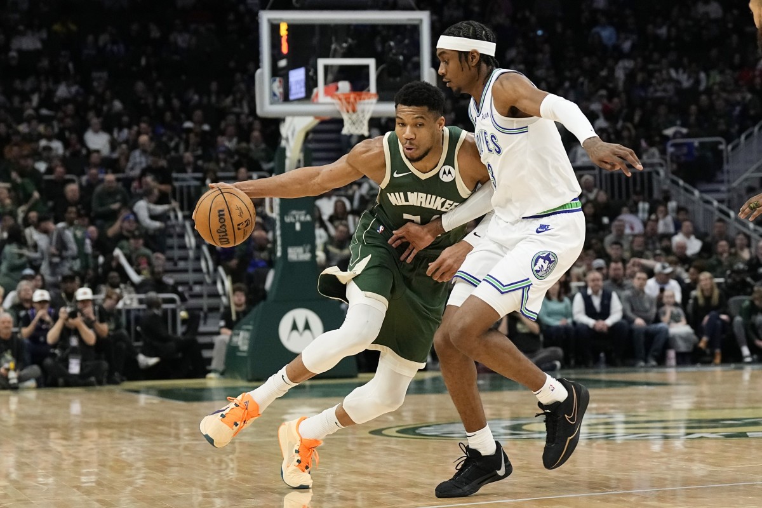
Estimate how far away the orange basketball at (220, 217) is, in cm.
526.6
